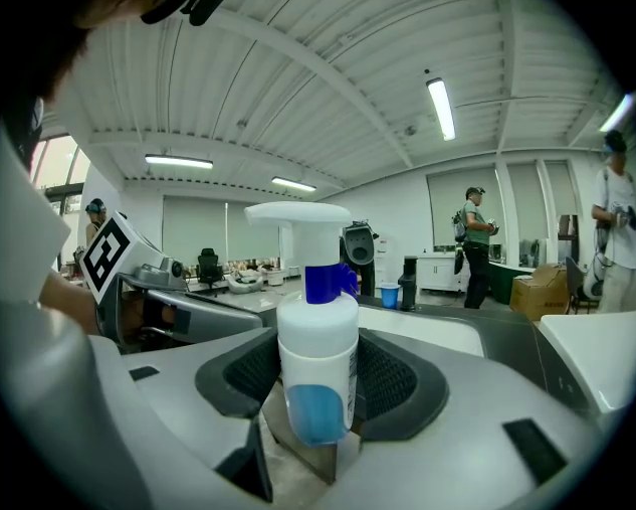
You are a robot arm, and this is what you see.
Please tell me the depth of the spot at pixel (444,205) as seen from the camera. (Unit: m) 2.62 m.
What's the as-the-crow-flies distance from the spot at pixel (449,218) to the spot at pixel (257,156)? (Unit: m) 4.07 m.
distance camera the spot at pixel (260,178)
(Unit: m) 3.60 m.
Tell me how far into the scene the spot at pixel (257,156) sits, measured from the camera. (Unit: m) 2.42 m.
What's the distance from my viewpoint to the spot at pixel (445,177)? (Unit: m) 2.51 m.
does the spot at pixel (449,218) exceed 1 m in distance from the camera Yep.
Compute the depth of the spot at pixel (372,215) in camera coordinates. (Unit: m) 3.74 m.
